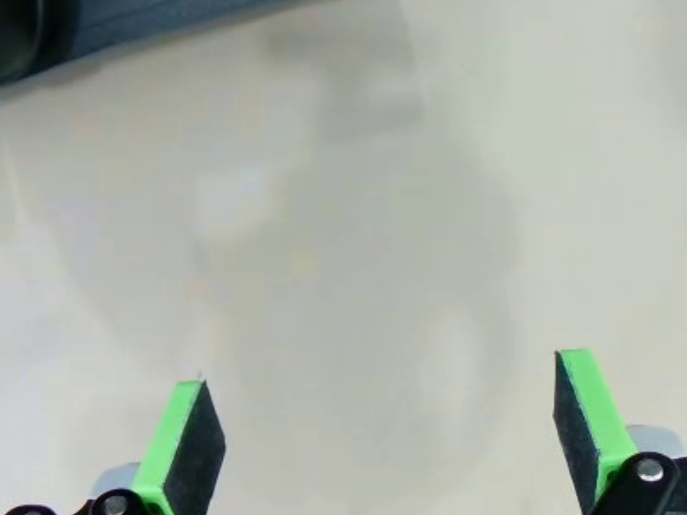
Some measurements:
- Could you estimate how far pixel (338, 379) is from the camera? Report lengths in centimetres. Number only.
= 32.9
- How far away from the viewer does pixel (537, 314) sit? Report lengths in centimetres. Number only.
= 32.0
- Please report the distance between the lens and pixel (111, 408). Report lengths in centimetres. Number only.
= 33.4
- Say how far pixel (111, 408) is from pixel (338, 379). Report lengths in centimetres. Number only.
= 13.3
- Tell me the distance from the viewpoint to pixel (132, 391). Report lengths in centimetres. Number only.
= 33.2
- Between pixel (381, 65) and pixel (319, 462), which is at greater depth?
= pixel (319, 462)
